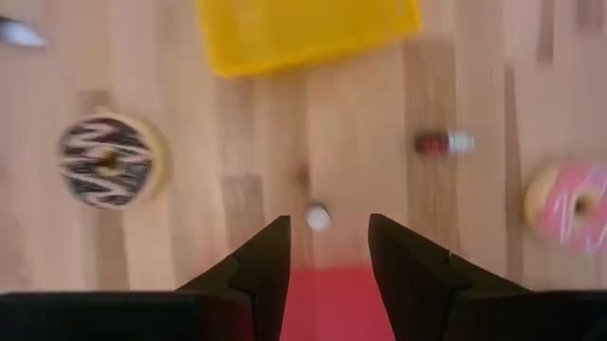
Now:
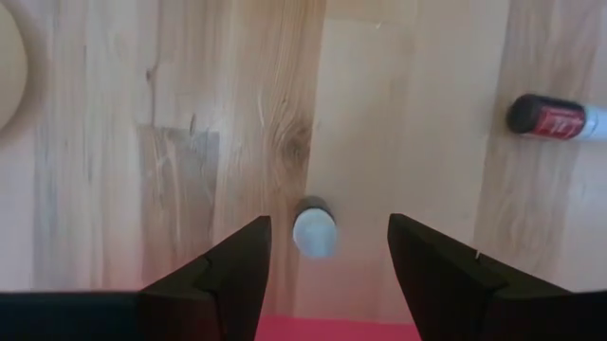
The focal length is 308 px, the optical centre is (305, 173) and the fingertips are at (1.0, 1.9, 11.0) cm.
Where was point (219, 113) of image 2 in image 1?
[260, 165]
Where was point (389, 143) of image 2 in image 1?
[353, 167]
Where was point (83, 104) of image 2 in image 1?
[189, 171]
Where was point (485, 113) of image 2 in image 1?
[400, 142]
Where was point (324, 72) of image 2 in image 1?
[312, 135]
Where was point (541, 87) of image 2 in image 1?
[428, 124]
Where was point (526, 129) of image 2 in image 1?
[422, 149]
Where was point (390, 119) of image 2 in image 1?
[351, 154]
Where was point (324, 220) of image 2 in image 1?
[321, 212]
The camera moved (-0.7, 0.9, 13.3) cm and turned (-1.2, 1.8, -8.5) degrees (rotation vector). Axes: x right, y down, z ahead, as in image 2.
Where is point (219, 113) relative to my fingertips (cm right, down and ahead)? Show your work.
In image 1: (260, 165)
Lens distortion: small
Corrected for the turn = (260, 165) rotated by (1.2, -1.8, 8.5) degrees = (252, 151)
Disparity in y = 151 − 113 = 38 px
Pixels from centre = 151 − 173 = -22 px
Depth = (focal length × move down − pixels from centre × move ahead) ÷ disparity = (308 × 0.9 − (-22) × 13.3) ÷ 38 = (277.2 − (-292.6)) ÷ 38 = 569.8 ÷ 38 = 15.0 cm
Right of the camera = (x − centre x) × depth ÷ focal length = (219 − 305) × 15.0 ÷ 308 = -4.2 cm
Down from the camera = (y − centre y) × depth ÷ focal length = (113 − 173) × 15.0 ÷ 308 = -2.9 cm
From the fingertips = (right, down, depth) − fingertips = (-4.2, -2.9, 15.0) − (1.0, 1.9, 11.0) = (-5.2, -4.8, 4.0) cm
Between the fingers? no
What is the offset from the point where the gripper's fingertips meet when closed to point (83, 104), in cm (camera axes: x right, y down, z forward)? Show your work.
In image 1: (189, 171)
Lens distortion: small
Corrected for the turn = (189, 171) rotated by (1.2, -1.8, 8.5) degrees = (180, 146)
Disparity in x = 180 − 83 = 97 px
Pixels from centre = 180 − 305 = -125 px
Depth = (focal length × move right − pixels from centre × move ahead) ÷ disparity = (308 × (-0.7) − (-125) × 13.3) ÷ 97 = (-215.6 − (-1662.5)) ÷ 97 = 1446.9 ÷ 97 = 14.9 cm
Right of the camera ≈ -10.9 cm
Down from the camera ≈ -3.4 cm
From the fingertips = (right, down, depth) − fingertips = (-10.9, -3.4, 14.9) − (1.0, 1.9, 11.0) = (-11.9, -5.3, 3.9) cm
Between the fingers? no
